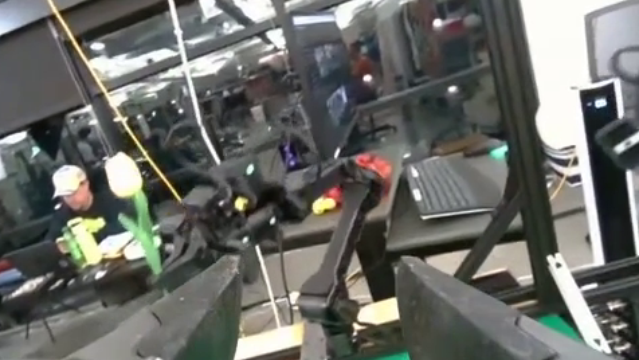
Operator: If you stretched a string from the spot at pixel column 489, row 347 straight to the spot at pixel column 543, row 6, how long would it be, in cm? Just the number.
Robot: 362.6
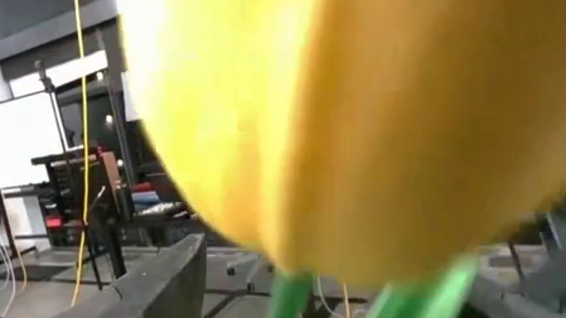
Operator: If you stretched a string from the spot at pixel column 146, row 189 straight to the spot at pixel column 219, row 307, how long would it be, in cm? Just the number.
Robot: 91.3
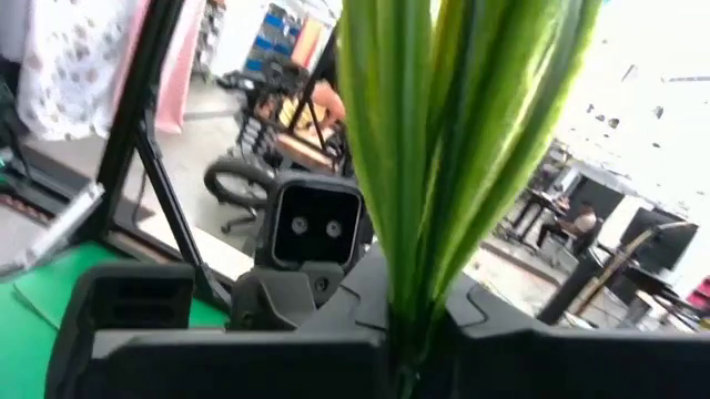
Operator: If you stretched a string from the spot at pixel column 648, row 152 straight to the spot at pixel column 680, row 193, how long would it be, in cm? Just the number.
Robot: 56.7
